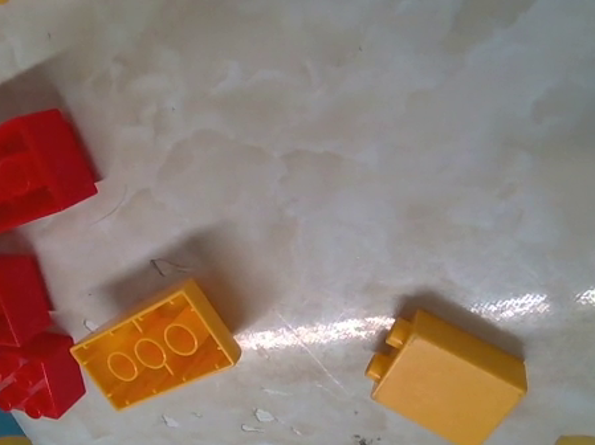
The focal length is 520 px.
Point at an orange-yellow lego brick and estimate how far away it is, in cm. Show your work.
Pixel: (176, 342)
Endpoints: (135, 314), (176, 387)
Span in the image = √((176 - 135)² + (387 - 314)²) = 84 px
True span ≈ 3.1 cm
Depth = focal length · true span / span in the image = 520 · 3.1 / 84 = 19.2 cm
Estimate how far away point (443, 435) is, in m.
0.171
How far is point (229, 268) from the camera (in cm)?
18.8
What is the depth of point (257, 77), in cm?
15.6
